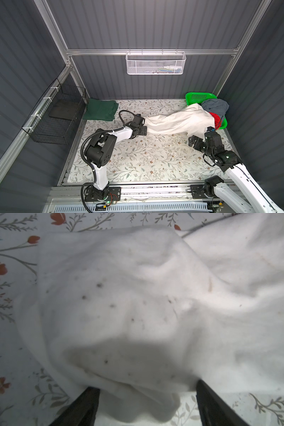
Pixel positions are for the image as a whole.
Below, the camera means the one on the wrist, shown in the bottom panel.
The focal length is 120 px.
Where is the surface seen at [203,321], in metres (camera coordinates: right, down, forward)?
(0.052, 0.002, 0.097)

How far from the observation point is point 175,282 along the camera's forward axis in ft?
0.321

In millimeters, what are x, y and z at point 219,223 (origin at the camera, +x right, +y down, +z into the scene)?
(87, -100, 130)

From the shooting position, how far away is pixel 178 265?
0.323 ft

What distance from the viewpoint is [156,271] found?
0.093 meters

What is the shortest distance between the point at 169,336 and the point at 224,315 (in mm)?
59

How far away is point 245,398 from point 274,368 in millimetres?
48

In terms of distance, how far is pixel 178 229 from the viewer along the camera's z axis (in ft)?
0.458

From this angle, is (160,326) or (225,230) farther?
(225,230)

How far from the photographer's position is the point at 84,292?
7.4cm

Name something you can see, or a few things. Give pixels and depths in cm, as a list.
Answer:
- large off-white cotton t-shirt (143, 296): 8.4 cm

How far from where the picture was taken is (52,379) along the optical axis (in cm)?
10.9

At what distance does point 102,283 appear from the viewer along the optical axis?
0.077 metres

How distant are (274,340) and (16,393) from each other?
0.755 feet

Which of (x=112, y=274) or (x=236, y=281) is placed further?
(x=236, y=281)

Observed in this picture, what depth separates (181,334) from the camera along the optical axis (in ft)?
0.298

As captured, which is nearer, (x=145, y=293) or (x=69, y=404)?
(x=145, y=293)

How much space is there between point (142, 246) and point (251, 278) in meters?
0.113
